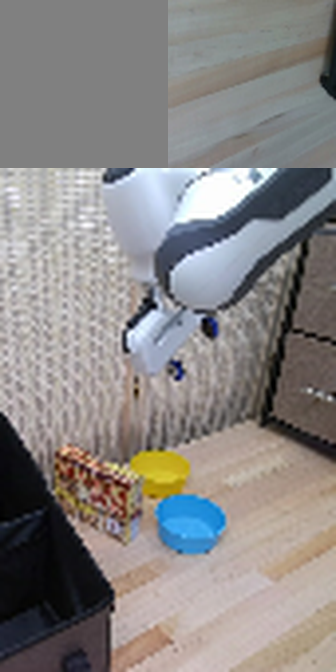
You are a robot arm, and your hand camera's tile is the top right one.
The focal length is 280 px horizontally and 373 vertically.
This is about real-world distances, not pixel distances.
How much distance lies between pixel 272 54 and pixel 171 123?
19.0 cm

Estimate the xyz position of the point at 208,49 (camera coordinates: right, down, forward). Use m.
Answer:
(-0.066, -0.039, 0.432)

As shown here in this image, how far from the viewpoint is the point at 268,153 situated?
0.592m

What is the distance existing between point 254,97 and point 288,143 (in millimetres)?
152

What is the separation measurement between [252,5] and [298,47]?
5.22 inches

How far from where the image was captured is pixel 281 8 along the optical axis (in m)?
0.484

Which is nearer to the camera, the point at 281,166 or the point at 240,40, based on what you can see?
the point at 240,40

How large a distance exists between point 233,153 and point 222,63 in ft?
0.476

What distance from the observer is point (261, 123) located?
1.808 ft

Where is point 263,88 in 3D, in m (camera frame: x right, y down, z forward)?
(0.021, 0.006, 0.524)

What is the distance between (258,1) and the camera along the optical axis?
453 mm

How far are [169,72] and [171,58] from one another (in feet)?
0.052

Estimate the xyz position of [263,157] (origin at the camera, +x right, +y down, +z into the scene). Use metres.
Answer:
(0.024, 0.112, 0.590)

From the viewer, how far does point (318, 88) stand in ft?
2.043

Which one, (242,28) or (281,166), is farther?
(281,166)

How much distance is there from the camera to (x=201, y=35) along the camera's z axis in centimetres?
41.8

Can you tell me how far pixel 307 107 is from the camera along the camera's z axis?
61.9 centimetres

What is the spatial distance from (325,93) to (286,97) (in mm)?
128

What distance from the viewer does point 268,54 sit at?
1.643 ft

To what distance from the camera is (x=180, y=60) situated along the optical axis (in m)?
0.413

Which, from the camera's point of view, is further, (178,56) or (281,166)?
(281,166)
